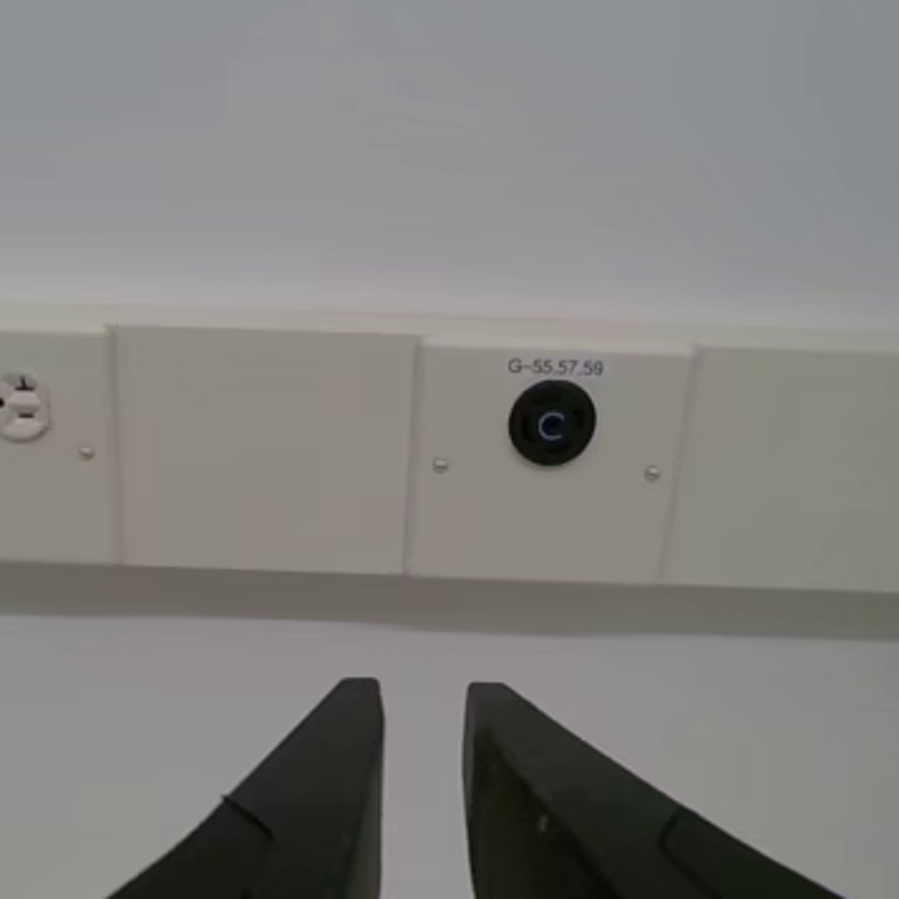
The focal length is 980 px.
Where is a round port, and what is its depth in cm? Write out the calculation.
Location: (552, 414)
Edge pixels: (509, 424), (595, 424)
Size in pixels = 595 - 509 = 86 px
Actual size: about 4.1 cm
Depth = focal length * actual size / size in pixels = 980 * 4.1 / 86 = 46.7 cm
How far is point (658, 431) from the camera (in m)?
0.465
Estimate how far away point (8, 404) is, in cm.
45.9
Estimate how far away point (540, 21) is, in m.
0.440
